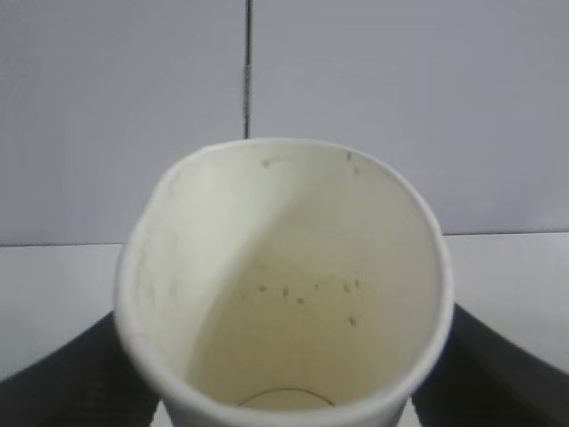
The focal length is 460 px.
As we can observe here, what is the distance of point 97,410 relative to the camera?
76mm

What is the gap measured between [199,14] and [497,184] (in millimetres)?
325

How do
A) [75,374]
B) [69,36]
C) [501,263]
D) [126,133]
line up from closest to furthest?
[75,374] → [69,36] → [126,133] → [501,263]

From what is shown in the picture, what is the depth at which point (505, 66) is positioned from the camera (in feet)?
1.225

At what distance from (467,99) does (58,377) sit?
387 millimetres

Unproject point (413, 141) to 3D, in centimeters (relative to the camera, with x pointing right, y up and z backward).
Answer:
(11.3, 5.5, -42.1)

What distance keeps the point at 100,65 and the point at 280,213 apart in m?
0.271

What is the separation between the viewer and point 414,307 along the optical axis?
10.7 centimetres

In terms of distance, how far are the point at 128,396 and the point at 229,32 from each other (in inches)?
11.81

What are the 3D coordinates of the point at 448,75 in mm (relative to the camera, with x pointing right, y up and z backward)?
(129, 103, -376)

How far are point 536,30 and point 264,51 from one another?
0.208 meters

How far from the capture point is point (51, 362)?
0.080 metres

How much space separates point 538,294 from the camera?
0.453 metres

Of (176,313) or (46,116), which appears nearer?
(176,313)

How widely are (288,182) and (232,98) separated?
0.822ft

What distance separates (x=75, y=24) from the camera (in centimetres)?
33.4

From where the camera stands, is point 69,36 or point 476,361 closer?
point 476,361

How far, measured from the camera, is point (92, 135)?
39.7cm

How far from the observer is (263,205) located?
149 mm

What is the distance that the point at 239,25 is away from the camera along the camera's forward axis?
339 millimetres

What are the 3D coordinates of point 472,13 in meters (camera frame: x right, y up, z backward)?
(0.135, 0.139, -0.342)

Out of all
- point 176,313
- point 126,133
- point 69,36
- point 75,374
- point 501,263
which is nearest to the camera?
point 75,374

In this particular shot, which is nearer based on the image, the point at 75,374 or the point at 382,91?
the point at 75,374
